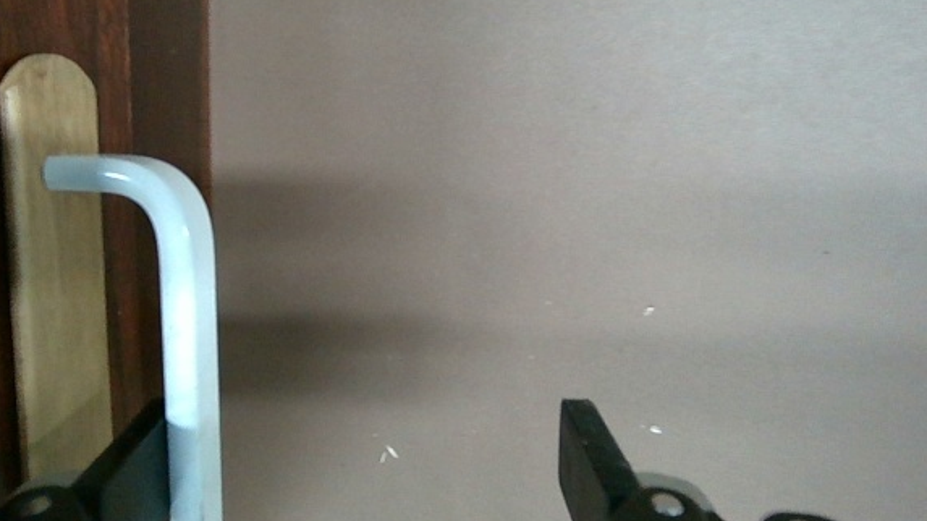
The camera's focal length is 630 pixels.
Before approaching the white handle, the arm must first move 42 mm left and 67 mm up.
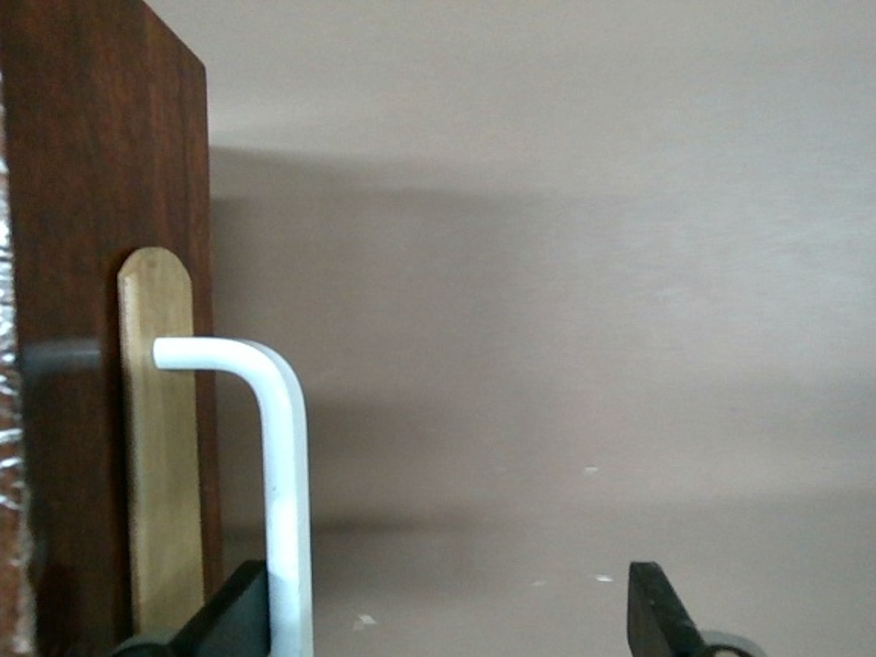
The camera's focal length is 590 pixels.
Before approaching the white handle, the arm must first move 45 mm left and 67 mm up.
